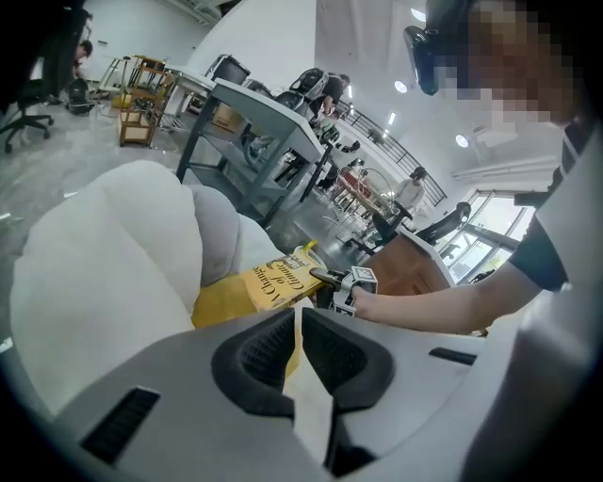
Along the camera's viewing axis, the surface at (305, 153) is 76 centimeters out.
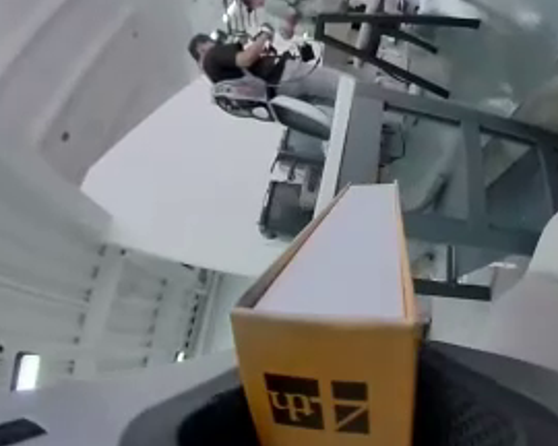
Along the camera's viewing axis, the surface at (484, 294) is 114 centimeters out.
